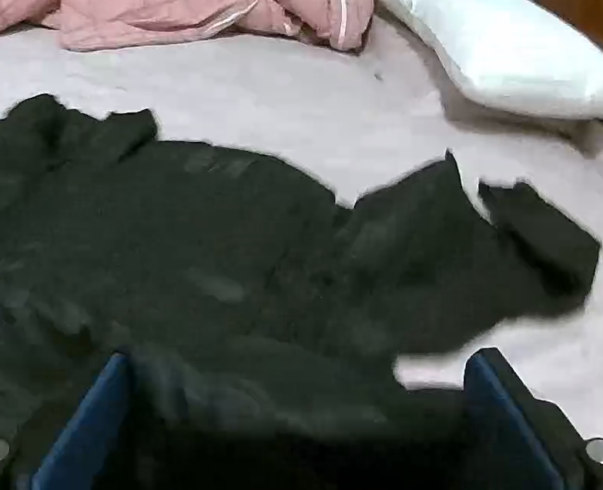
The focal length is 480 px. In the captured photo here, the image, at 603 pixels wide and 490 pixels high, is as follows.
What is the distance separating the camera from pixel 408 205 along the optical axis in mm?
355

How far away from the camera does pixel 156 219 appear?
353mm

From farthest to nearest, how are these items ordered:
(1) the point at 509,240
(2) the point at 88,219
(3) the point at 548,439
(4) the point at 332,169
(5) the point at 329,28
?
(5) the point at 329,28 > (4) the point at 332,169 > (1) the point at 509,240 > (2) the point at 88,219 > (3) the point at 548,439

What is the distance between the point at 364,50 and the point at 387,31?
73mm

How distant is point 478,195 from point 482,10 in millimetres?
417

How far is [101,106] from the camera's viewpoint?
570mm

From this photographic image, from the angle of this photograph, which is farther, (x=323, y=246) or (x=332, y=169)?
(x=332, y=169)

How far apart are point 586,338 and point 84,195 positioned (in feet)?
1.464

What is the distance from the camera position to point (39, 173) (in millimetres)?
378

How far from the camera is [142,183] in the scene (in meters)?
0.389

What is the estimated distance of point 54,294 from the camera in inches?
10.67

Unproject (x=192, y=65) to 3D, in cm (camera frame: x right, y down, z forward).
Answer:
(-18.7, -30.7, 76.7)

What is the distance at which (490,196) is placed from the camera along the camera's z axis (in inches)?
20.50

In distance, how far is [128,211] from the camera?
355 millimetres

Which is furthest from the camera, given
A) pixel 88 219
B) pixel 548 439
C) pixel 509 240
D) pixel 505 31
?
pixel 505 31

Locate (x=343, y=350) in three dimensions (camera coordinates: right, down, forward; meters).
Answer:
(0.026, 0.065, 0.289)

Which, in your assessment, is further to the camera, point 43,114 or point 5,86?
point 5,86

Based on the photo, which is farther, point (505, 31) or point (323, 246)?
point (505, 31)

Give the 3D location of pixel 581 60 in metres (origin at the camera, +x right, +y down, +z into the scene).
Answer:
(0.501, -0.322, 0.695)

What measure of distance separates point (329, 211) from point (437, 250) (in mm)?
99

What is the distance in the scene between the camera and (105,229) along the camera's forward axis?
334 mm

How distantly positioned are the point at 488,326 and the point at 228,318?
0.196 m

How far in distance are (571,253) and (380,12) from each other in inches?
35.18
